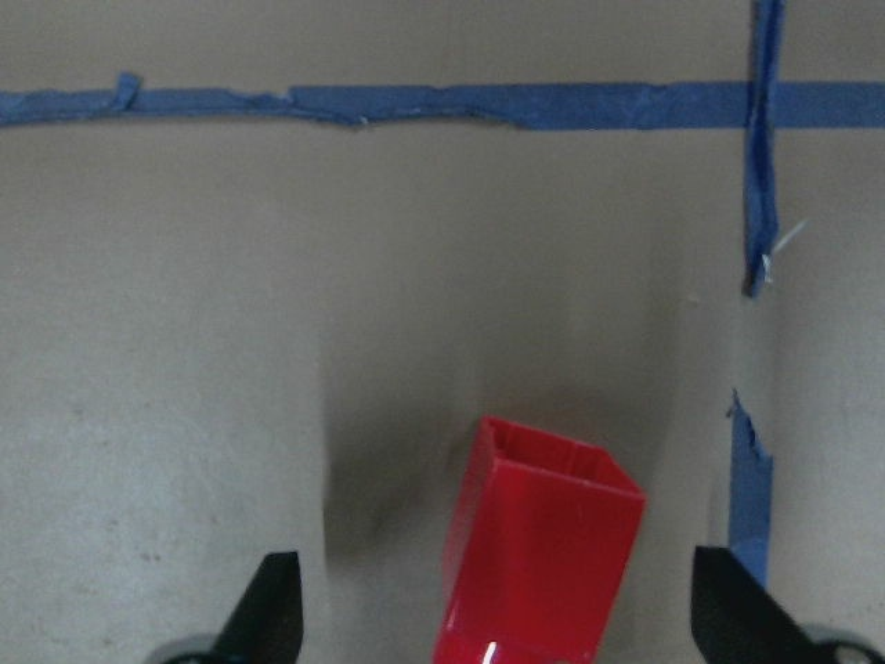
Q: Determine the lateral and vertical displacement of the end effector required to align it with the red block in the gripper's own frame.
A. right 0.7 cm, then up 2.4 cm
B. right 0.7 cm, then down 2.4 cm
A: A. right 0.7 cm, then up 2.4 cm
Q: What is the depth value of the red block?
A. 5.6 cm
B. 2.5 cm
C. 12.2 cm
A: C. 12.2 cm
